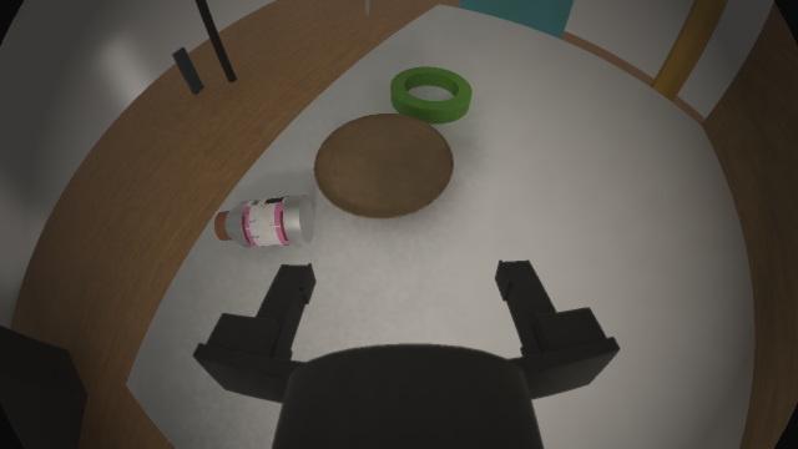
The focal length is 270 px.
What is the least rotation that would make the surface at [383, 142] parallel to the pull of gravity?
roughly 90 degrees
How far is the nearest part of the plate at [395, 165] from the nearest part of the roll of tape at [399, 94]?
roughly 1.1 centimetres
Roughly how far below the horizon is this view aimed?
roughly 62 degrees
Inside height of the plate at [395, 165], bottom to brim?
roughly 1.1 centimetres
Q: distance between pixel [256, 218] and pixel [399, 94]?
roughly 23.7 centimetres
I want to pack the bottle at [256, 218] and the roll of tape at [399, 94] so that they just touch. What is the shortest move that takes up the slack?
roughly 17.3 centimetres
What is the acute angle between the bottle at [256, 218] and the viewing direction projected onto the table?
roughly 86 degrees
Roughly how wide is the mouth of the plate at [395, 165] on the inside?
roughly 15.0 centimetres
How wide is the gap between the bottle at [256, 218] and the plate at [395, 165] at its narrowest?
roughly 1.5 centimetres
